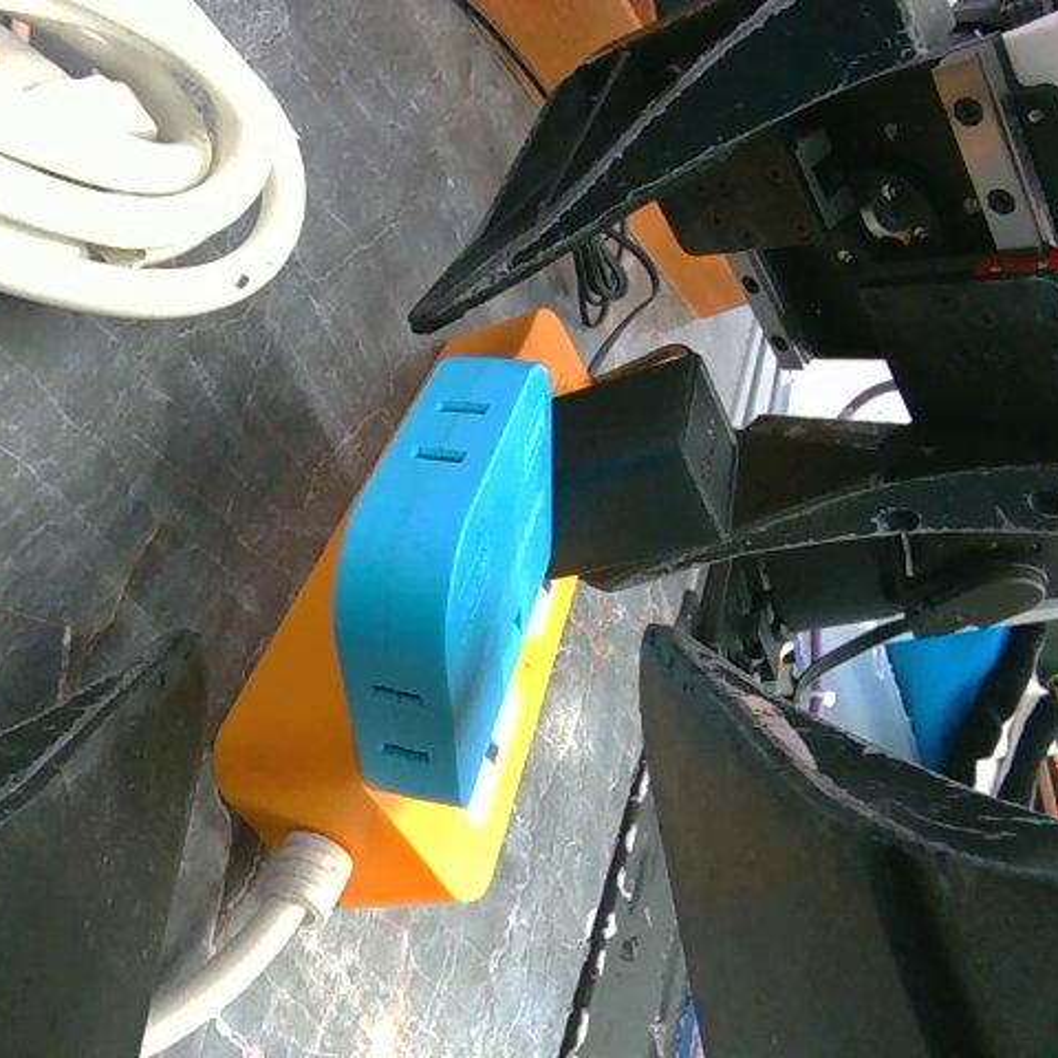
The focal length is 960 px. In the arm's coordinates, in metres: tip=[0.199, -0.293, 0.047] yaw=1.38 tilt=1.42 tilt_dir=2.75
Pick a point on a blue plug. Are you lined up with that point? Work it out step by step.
Blue plug: pixel (441, 574)
Where the gripper would land if lowered vertically: (319, 674)
Error right in the image ~ -0.022 m, ignoring height (the point only appears right of the landing spot because of the viewpoint)
Error up in the image ~ 0.001 m
Image right, in the arm's axes = (cos(yaw), sin(yaw)) = (cos(1.38), sin(1.38)) = (0.190, 0.982)
Image up, in the arm's axes = (-sin(yaw), cos(yaw)) = (-0.982, 0.190)
Move = error right * image right + error up * image up = -0.022 * (0.190, 0.982) + 0.001 * (-0.982, 0.190) = (-0.005, -0.021) m
New position = tip + move = (0.199, -0.293) + (-0.005, -0.021) = (0.194, -0.314) m
Length of the move = sqrt((-0.005)**2 + (-0.021)**2) = 0.022 m
Lined up (within 0.02 m)? 0.022 >= 0.02, so no
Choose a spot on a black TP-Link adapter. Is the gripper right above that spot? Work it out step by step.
Black TP-Link adapter: pixel (640, 463)
Where the gripper would land if lowered vertically: (319, 674)
Error right in the image ~ 0.030 m
Error up in the image ~ 0.037 m
Image right, in the arm's axes = (cos(yaw), sin(yaw)) = (cos(1.38), sin(1.38)) = (0.190, 0.982)
Image up, in the arm's axes = (-sin(yaw), cos(yaw)) = (-0.982, 0.190)
Move = error right * image right + error up * image up = 0.030 * (0.190, 0.982) + 0.037 * (-0.982, 0.190) = (-0.031, 0.036) m
New position = tip + move = (0.199, -0.293) + (-0.031, 0.036) = (0.168, -0.257) m
Length of the move = sqrt((-0.031)**2 + 0.036**2) = 0.048 m
Lined up (within 0.02 m)? 0.048 >= 0.02, so no
